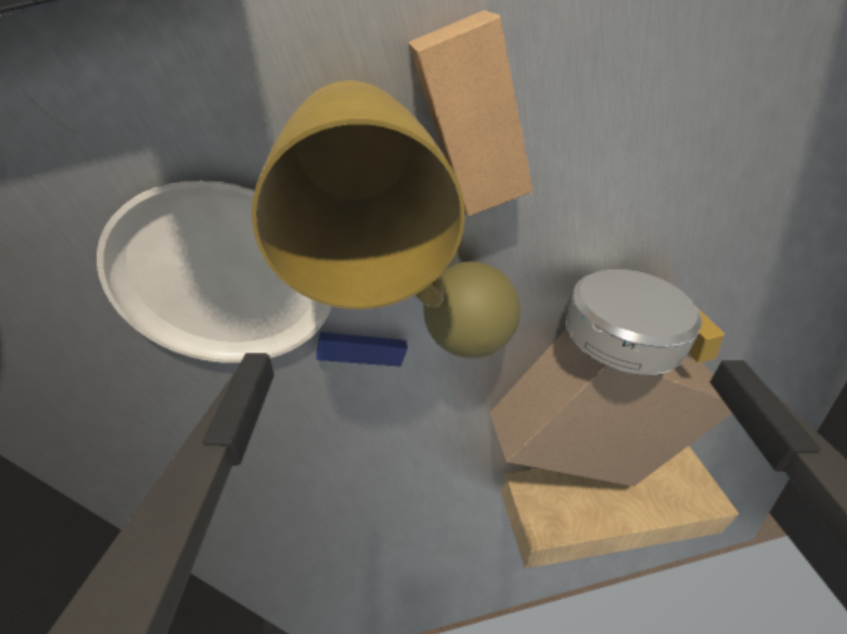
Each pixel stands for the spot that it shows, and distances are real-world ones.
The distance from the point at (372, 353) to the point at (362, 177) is 0.141 metres.
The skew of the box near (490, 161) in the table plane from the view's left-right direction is 71°.
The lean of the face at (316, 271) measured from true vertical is 2°.
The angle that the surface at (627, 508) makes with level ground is 90°.
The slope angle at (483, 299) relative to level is 50°.
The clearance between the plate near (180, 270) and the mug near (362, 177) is 0.016 metres.
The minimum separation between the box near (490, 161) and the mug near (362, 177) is 0.010 metres.
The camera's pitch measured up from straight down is 41°.
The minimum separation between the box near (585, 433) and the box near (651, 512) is 0.034 metres.
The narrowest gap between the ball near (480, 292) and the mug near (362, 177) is 0.017 metres.
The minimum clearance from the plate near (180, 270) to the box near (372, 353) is 0.008 metres.
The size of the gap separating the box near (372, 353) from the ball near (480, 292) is 0.038 metres.
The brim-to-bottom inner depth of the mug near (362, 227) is 0.098 metres.
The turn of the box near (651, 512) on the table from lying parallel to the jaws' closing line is 1°.
